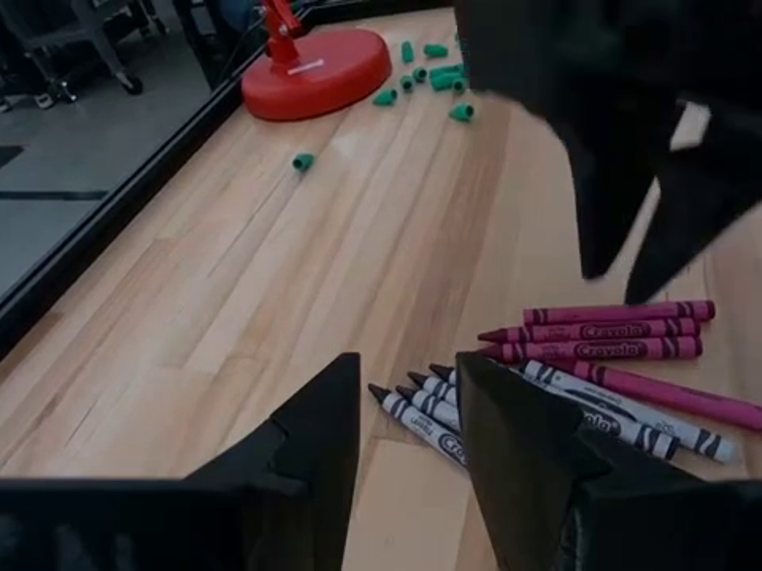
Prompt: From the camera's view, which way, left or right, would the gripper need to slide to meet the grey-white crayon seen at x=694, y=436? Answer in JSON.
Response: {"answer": "right"}

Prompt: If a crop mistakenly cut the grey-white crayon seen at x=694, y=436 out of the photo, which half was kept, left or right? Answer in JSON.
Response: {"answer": "left"}

